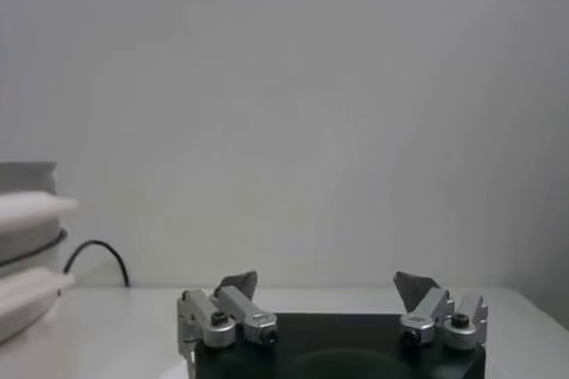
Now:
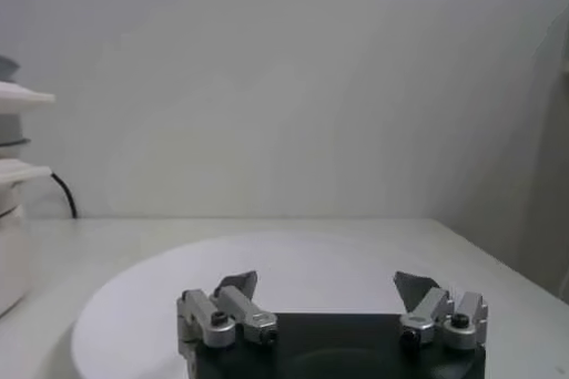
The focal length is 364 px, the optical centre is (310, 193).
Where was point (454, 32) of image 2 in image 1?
[527, 75]
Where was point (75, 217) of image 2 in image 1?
[127, 285]
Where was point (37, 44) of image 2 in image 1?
[95, 120]
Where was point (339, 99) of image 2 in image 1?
[395, 157]
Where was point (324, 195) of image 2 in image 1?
[381, 262]
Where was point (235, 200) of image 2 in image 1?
[284, 268]
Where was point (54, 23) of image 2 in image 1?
[111, 100]
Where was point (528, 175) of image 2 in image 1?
out of view
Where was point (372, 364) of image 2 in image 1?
on the gripper
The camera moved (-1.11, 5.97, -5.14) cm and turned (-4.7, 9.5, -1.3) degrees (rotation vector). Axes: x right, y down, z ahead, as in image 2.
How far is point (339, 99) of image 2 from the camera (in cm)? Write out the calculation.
In image 1: (395, 157)
Lens distortion: small
Corrected for the turn = (395, 157) rotated by (4.7, -9.5, 1.3) degrees = (335, 129)
Shift in y = 129 - 99 = 30 px
Pixels from centre = 129 - 193 = -64 px
Depth = (focal length · move down - pixels from centre · move ahead) / shift = (364 · 5.97 - (-64) · (-5.14)) / 30 = (2173.08 - 328.96) / 30 = 1844.12 / 30 = 61.5 cm
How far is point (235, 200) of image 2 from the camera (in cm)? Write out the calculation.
In image 1: (284, 268)
Lens distortion: small
Corrected for the turn = (284, 268) rotated by (4.7, -9.5, 1.3) degrees = (221, 238)
Shift in y = 238 - 200 = 38 px
Pixels from centre = 238 - 193 = 45 px
Depth = (focal length · move down - pixels from centre · move ahead) / shift = (364 · 5.97 - 45 · (-5.14)) / 38 = (2173.08 - (-231.3)) / 38 = 2404.38 / 38 = 63.3 cm
